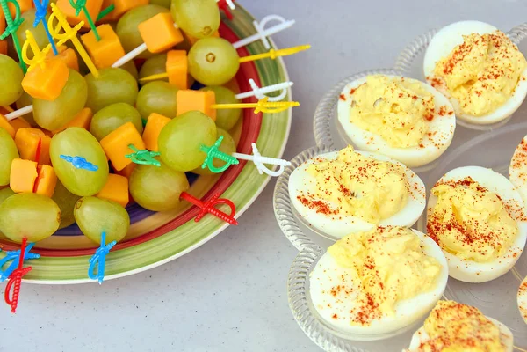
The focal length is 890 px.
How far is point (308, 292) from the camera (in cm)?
33.9
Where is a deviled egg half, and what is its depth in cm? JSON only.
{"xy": [356, 192], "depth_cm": 35.1}
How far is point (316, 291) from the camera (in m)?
0.331
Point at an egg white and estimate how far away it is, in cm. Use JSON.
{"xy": [348, 302], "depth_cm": 32.6}
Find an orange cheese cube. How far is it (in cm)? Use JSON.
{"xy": [121, 144], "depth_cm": 36.6}
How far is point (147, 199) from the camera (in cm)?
36.8
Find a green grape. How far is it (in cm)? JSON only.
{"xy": [83, 150], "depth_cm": 34.8}
